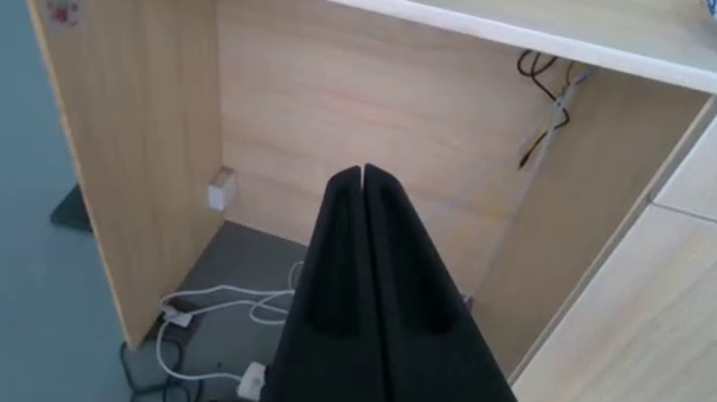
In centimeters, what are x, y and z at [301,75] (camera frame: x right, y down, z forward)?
(-12.1, -26.4, 109.5)

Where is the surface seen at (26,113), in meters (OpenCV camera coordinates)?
(-1.054, -0.278, 1.595)

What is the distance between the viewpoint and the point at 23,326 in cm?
114.2

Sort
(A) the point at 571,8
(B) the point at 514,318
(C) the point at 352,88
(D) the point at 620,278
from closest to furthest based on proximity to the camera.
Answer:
(A) the point at 571,8 → (D) the point at 620,278 → (B) the point at 514,318 → (C) the point at 352,88

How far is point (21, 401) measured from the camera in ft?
3.39

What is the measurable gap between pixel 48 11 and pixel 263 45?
48.0 cm

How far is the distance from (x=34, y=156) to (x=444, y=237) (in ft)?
3.94

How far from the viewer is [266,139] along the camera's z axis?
1.23 metres

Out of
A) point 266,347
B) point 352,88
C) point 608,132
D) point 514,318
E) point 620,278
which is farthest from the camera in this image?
point 266,347

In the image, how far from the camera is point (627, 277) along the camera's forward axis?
628 millimetres

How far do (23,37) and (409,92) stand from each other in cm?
159.9

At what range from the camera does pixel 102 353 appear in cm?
112.5

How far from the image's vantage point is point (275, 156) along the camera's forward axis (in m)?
1.25

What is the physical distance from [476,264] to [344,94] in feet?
1.79

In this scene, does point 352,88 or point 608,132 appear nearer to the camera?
point 608,132

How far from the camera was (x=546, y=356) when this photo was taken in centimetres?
75.8

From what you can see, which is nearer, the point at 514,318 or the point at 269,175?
the point at 514,318

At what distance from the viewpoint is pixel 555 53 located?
1.597ft

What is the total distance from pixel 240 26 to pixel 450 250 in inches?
28.14

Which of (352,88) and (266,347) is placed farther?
(266,347)

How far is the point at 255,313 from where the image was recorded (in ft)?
4.11

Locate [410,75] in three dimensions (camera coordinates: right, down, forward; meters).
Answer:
(0.102, -0.247, 1.038)

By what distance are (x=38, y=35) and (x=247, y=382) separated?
0.78 metres
